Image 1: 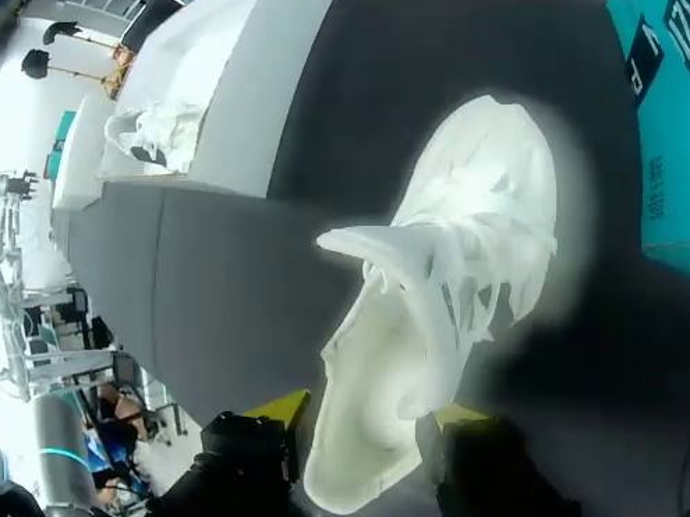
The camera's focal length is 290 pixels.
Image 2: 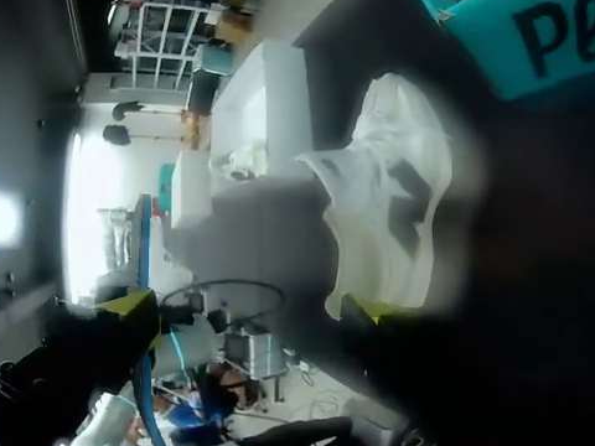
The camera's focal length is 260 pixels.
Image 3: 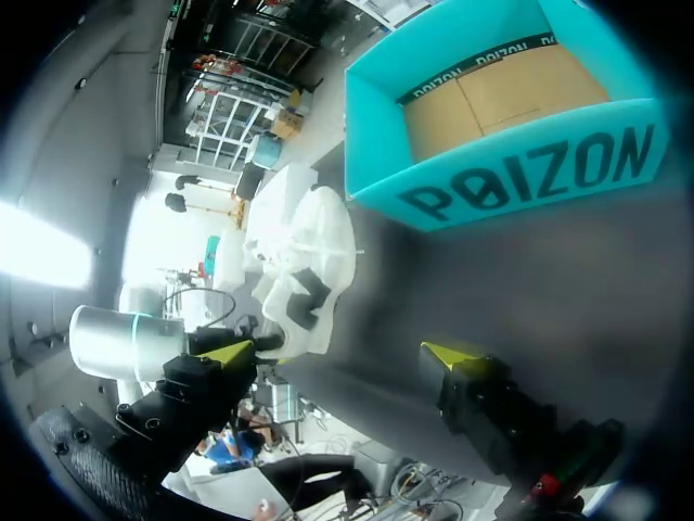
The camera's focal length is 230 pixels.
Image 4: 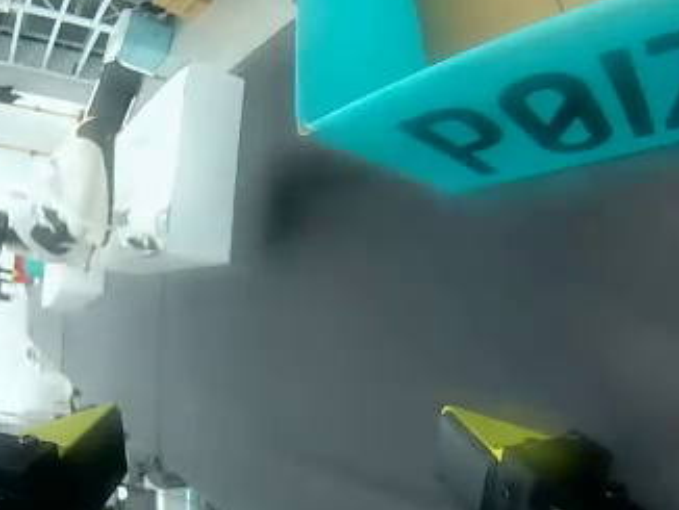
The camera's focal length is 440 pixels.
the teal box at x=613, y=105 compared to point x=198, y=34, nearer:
teal box at x=613, y=105
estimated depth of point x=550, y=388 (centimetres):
27.1
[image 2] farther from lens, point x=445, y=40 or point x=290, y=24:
point x=290, y=24
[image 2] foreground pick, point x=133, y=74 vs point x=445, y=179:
point x=445, y=179
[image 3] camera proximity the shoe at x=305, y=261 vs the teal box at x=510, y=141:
teal box
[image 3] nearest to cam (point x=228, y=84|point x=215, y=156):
point x=228, y=84
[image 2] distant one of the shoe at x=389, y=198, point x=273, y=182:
point x=273, y=182
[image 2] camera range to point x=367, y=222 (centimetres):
23.8
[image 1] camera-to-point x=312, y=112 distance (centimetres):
27.3
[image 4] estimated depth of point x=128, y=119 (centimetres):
166.8
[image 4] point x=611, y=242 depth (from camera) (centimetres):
25.3
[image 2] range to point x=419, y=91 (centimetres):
25.1
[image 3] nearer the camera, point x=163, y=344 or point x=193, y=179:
point x=163, y=344
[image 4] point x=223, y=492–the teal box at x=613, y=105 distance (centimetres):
63.0
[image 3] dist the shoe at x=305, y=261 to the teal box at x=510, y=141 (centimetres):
27.1
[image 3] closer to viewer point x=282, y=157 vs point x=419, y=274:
point x=419, y=274
